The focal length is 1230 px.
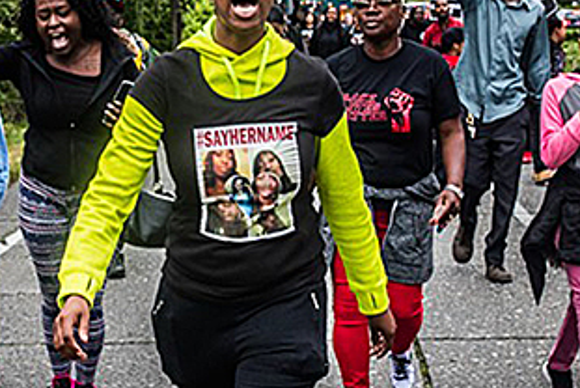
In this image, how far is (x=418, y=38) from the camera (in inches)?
603

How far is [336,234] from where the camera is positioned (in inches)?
141

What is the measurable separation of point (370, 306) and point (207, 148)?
28.1 inches

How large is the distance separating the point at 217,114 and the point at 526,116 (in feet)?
16.8

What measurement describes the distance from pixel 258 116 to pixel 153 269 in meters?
5.56

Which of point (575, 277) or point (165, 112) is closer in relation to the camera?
point (165, 112)

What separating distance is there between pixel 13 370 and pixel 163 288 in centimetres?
290

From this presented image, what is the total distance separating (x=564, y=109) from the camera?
17.0 ft

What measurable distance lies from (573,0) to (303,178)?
76576 mm

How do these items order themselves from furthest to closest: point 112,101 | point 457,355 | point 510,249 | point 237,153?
point 510,249 → point 457,355 → point 112,101 → point 237,153

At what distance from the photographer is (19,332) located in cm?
690

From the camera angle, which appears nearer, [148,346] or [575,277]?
[575,277]

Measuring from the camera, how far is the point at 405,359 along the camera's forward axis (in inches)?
214

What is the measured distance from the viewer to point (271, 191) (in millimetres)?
3283

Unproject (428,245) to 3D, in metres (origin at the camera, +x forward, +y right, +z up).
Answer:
(5.18, 0.57, -0.21)

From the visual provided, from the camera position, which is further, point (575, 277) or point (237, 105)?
point (575, 277)

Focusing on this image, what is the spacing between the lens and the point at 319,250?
3474 mm

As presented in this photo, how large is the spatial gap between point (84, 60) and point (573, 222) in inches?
83.6

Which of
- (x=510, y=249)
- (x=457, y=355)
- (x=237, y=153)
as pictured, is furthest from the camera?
(x=510, y=249)

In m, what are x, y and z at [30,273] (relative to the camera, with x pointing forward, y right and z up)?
(8.57, -1.81, -0.55)

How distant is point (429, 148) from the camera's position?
529 centimetres

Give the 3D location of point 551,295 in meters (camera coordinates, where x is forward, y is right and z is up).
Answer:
(7.59, 1.58, -0.61)

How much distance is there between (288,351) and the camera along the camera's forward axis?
10.7 ft
